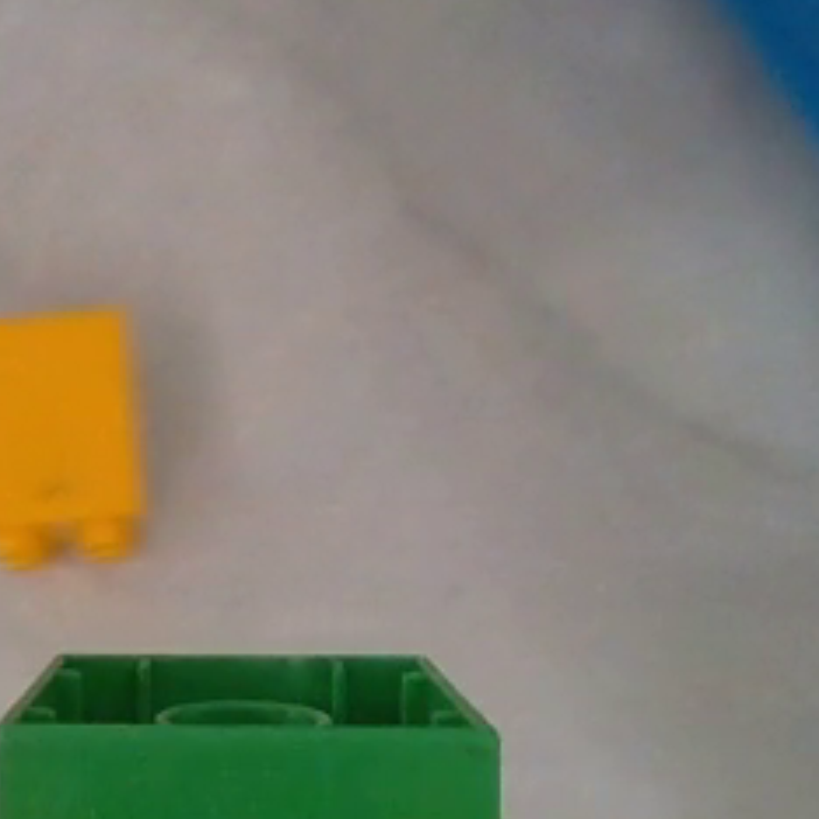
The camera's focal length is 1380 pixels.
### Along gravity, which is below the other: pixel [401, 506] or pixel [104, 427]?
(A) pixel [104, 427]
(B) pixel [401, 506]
B

